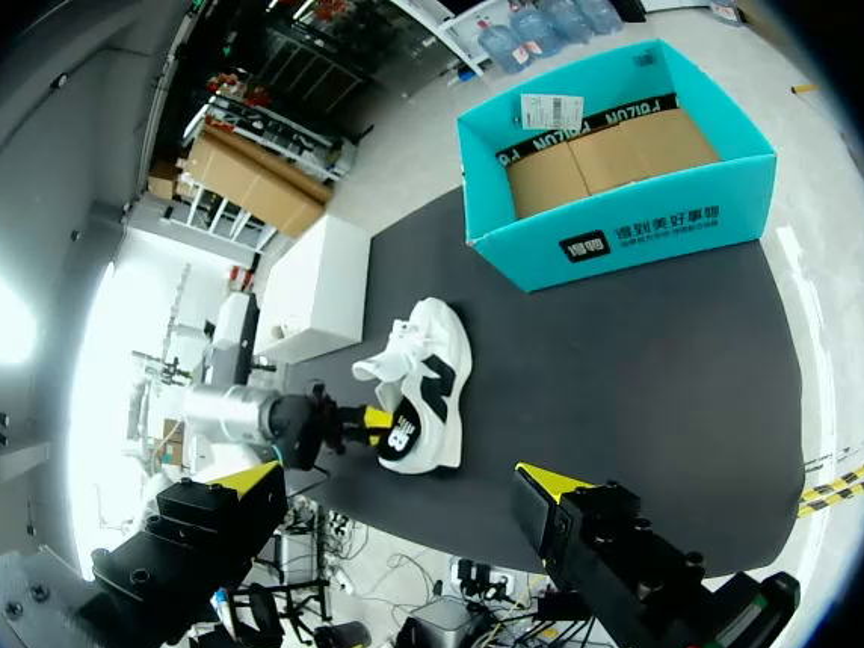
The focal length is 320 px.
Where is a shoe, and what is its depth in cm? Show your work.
Pixel: (423, 366)
Endpoints: (400, 320), (443, 466)
Apparent span = sqrt((443 - 400)^2 + (466 - 320)^2) = 152 px
Actual span ≈ 24.1 cm
Depth = focal length * actual span / apparent span = 320 * 24.1 / 152 = 50.7 cm
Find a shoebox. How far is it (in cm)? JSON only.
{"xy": [629, 159], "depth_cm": 33.3}
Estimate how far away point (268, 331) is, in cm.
91.7
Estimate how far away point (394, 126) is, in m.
2.633
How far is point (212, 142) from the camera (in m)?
2.316
